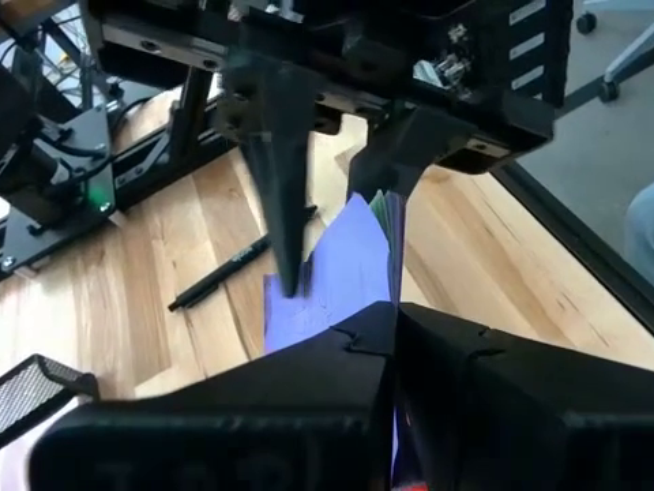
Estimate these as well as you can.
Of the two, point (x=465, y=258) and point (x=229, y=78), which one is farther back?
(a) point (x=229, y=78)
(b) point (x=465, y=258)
(b)
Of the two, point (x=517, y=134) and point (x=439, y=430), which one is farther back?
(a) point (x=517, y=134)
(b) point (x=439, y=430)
(a)
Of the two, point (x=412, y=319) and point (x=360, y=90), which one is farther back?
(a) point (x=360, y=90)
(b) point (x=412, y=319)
(a)
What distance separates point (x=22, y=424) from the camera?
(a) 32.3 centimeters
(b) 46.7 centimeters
(a)
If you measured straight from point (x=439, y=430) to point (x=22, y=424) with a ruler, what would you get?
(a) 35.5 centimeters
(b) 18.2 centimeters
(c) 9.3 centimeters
(a)
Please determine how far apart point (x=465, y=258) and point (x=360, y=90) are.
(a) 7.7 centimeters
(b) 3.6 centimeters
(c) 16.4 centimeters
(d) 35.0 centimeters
(c)
